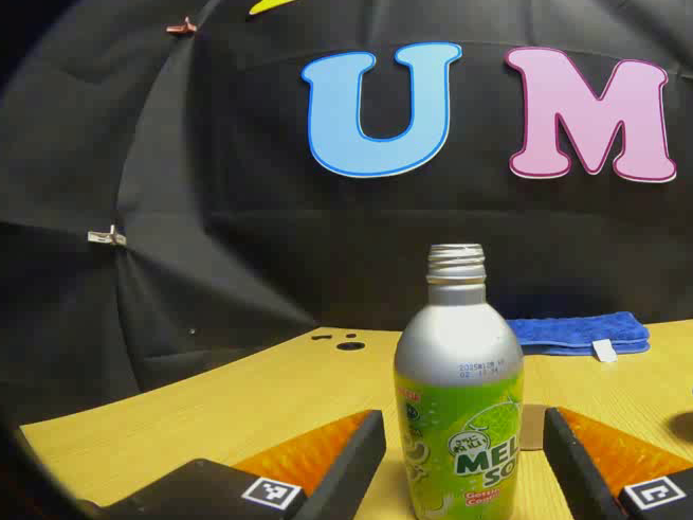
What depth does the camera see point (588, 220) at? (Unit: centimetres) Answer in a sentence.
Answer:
Looking through the camera, point (588, 220) is about 51.2 centimetres away.
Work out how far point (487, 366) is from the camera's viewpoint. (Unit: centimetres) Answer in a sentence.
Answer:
In this image, the depth of point (487, 366) is roughly 12.7 centimetres.
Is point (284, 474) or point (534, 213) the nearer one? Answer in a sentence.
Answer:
Comparing point (284, 474) with point (534, 213), the nearer to the camera is point (284, 474).
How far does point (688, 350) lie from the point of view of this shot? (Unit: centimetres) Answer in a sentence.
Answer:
From the viewpoint of this photo, point (688, 350) is 32.3 centimetres away.
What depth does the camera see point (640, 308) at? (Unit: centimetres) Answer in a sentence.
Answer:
From the viewpoint of this photo, point (640, 308) is 49.6 centimetres away.
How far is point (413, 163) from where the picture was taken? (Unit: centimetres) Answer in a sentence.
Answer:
Relative to the camera, point (413, 163) sits at a depth of 59.7 centimetres.
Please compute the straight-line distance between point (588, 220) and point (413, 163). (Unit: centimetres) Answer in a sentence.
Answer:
The distance separating point (588, 220) and point (413, 163) is roughly 36.2 centimetres.
